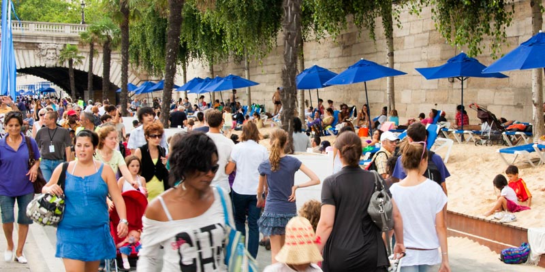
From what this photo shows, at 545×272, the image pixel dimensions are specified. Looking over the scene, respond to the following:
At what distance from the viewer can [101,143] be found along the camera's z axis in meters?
7.23

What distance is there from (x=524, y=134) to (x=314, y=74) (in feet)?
23.1

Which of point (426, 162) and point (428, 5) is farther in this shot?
point (428, 5)

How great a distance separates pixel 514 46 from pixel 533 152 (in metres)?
4.23

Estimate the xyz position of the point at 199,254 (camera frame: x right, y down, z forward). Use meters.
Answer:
(-0.37, 0.60, 3.28)

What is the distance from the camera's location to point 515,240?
8.69 meters

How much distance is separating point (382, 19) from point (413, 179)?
600 inches

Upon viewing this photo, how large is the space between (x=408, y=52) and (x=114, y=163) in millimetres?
14090

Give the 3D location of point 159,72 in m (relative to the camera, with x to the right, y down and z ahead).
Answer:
(-6.23, -3.52, 35.72)

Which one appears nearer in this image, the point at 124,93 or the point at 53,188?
the point at 53,188

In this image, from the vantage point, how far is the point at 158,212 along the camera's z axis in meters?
3.27

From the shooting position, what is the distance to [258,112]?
95.8 feet

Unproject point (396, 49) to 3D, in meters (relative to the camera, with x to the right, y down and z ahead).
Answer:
(3.86, -2.71, 20.16)

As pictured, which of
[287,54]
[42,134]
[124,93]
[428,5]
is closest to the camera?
[42,134]

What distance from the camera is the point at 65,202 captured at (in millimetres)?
5043

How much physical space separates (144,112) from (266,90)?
2173 cm

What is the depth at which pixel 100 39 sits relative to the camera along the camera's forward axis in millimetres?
43062

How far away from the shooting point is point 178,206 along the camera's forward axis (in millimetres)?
3291

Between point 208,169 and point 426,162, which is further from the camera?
point 426,162

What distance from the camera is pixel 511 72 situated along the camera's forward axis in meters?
15.9

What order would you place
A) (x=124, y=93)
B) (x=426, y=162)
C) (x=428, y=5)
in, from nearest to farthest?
(x=426, y=162) → (x=428, y=5) → (x=124, y=93)

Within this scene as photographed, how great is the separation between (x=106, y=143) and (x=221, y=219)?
413 centimetres

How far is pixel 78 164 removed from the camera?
5164 millimetres
